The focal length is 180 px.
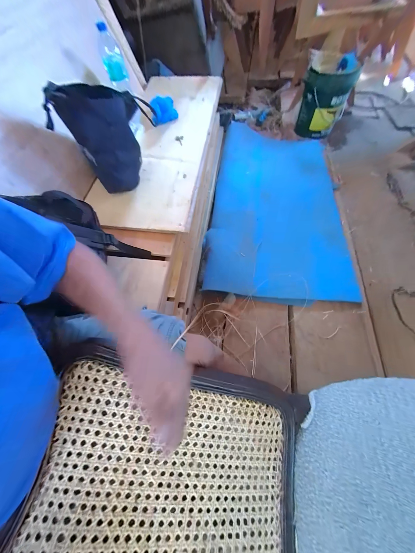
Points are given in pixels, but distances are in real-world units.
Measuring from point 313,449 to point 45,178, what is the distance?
970 mm

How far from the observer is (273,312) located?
30.21 inches

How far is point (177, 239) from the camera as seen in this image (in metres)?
0.576

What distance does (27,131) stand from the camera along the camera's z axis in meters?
0.519

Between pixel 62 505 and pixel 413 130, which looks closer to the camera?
pixel 62 505

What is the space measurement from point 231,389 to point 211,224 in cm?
84.2

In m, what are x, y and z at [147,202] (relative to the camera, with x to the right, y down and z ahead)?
(-0.209, -0.260, 0.639)

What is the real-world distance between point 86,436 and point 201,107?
118.8 cm

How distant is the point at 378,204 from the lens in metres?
0.956

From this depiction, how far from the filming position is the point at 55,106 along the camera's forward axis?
1.594 ft

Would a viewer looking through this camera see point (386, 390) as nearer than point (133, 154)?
Yes

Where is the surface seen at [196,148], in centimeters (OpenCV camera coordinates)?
(-4.6, -51.9, 74.2)

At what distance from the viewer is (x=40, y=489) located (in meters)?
0.259

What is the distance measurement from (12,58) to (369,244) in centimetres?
148.7

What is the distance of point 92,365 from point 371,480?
45.0cm

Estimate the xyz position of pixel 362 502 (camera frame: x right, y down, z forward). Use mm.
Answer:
(220, 322, 260)

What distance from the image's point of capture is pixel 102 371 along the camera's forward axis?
0.305 metres

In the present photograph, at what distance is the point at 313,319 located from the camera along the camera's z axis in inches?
29.58

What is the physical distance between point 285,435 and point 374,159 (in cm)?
170.4

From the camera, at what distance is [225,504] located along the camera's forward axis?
314mm

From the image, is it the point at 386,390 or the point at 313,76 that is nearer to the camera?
the point at 386,390

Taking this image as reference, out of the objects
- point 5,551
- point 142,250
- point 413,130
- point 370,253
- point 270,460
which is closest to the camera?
point 5,551

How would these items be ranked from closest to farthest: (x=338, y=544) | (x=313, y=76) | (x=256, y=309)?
1. (x=338, y=544)
2. (x=256, y=309)
3. (x=313, y=76)
